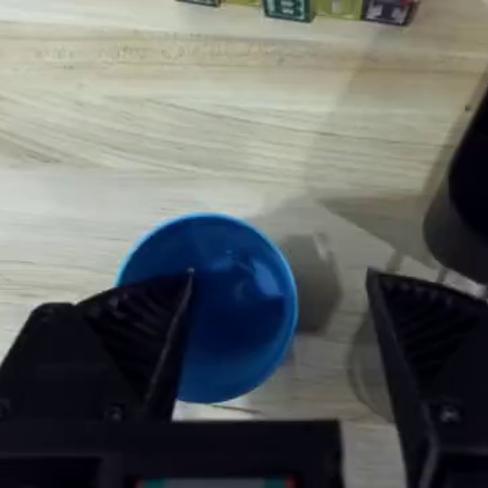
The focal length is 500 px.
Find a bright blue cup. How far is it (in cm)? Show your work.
Position in the image: (208, 243)
Opposite edges: (174, 220), (261, 383)
Size in pixels = √((261 − 174)² + (383 − 220)²) = 185 px
Actual size ≈ 7.9 cm
Depth = focal length × actual size / size in pixels = 500 × 7.9 / 185 = 21.4 cm
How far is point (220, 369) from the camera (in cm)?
21.9
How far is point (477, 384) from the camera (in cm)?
12.5
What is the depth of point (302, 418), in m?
0.29
